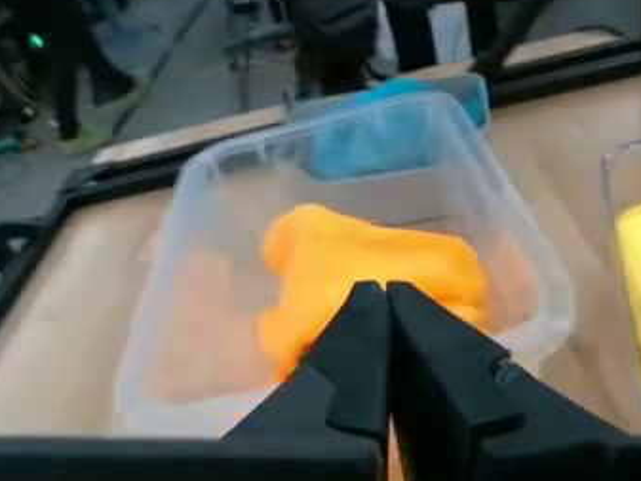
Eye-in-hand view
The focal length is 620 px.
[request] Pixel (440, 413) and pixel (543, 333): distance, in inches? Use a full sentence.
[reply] From pixel (440, 413) to pixel (543, 333) it is 6.4 inches.
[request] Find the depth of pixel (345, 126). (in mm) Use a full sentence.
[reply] Pixel (345, 126) is at a depth of 430 millimeters.
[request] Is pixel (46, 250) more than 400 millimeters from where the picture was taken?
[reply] Yes
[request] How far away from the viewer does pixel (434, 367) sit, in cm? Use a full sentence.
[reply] Along the camera's viewing axis, pixel (434, 367) is 7.4 centimeters out.
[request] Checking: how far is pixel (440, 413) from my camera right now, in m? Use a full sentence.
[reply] The distance between the lens and pixel (440, 413) is 0.071 meters.
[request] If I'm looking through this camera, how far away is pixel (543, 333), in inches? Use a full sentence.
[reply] The camera is separated from pixel (543, 333) by 8.7 inches.
